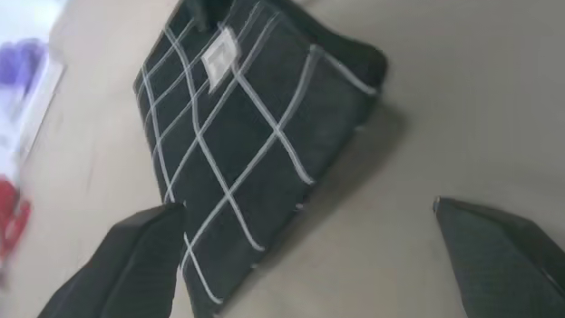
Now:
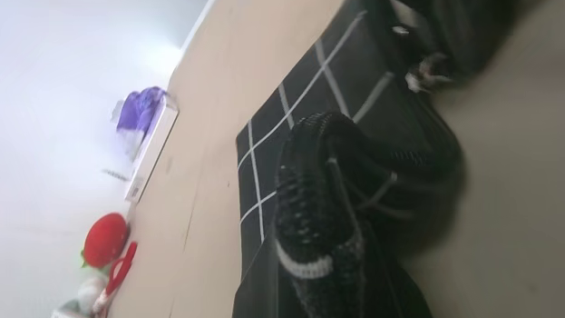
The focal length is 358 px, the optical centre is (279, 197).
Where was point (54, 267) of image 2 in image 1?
out of view
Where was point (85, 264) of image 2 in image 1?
out of view
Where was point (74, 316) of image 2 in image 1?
out of view
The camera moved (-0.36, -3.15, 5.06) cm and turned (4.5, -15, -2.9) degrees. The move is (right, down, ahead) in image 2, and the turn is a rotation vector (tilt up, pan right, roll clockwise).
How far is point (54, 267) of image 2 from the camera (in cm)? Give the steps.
In image 1: out of view, so can't triangulate
Depth by eye ≈ 57.1 cm
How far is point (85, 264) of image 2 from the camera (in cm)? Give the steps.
In image 1: out of view, so can't triangulate
Depth by eye ≈ 58.2 cm
